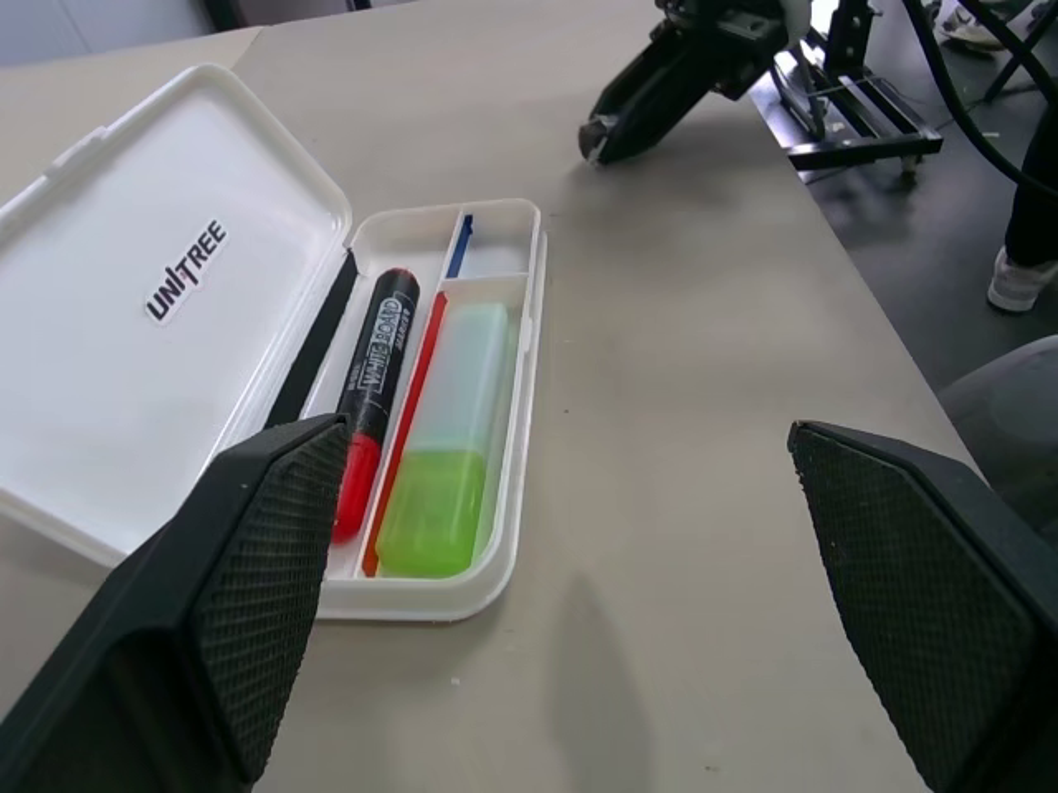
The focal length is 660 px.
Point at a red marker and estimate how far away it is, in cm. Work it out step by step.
Location: (372, 375)
Endpoints: (341, 400), (389, 411)
Size in pixels = √((389 - 341)² + (411 - 400)²) = 49 px
Real size ≈ 1.7 cm
Distance = focal length × real size / size in pixels = 660 × 1.7 / 49 = 22.9 cm
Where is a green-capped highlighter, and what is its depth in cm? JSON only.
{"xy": [427, 532], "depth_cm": 18.4}
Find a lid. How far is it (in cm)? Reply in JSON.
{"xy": [171, 256], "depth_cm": 21.8}
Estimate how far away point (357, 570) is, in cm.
18.6
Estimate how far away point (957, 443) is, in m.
0.194
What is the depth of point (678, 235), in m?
0.295
